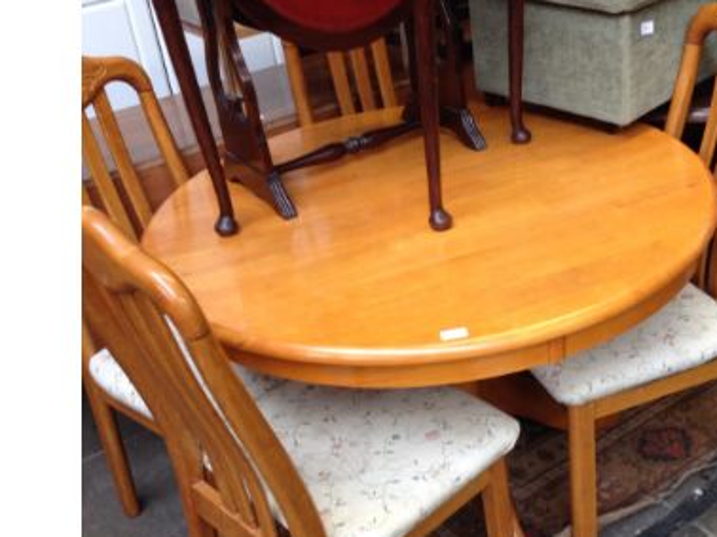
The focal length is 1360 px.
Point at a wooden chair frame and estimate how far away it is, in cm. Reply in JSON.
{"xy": [128, 217], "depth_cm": 248.1}
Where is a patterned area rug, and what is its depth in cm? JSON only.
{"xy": [632, 458], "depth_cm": 265.4}
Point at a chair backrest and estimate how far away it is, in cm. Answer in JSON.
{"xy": [196, 397], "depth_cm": 177.7}
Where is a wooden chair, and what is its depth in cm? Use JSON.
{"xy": [698, 308], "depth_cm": 236.0}
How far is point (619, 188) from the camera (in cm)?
223.7
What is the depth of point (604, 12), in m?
2.37
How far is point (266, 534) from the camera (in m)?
1.99
